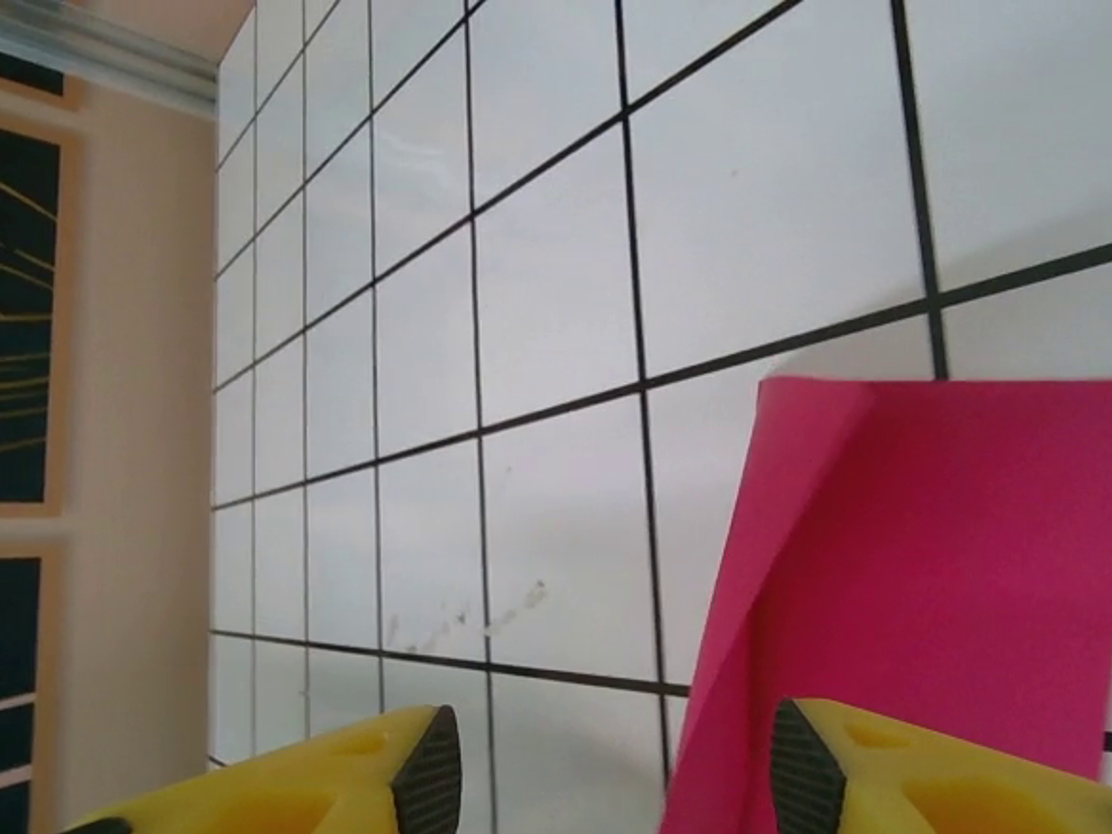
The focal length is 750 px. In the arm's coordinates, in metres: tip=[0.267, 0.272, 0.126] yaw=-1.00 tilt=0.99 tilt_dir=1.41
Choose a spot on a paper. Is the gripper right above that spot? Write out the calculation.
Paper: at (924, 570)
Going straight down, the gripper lands at: (997, 655)
Error right in the image ≈ -0.015 m
Error up in the image ≈ 0.019 m
Image right, in the arm's axes = (cos(yaw), sin(yaw)) = (cos(-1.00), sin(-1.00)) = (0.540, -0.841)
Image up, in the arm's axes = (-sin(yaw), cos(yaw)) = (0.841, 0.540)
Move = error right * image right + error up * image up = -0.015 * (0.540, -0.841) + 0.019 * (0.841, 0.540) = (0.008, 0.023) m
Target = tip + move = (0.267, 0.272) + (0.008, 0.023) = (0.275, 0.295) m
Distance to move = sqrt(0.008^2 + 0.023^2) = 0.024 m
Lined up (within 0.02 m)? 0.024 >= 0.02, so no
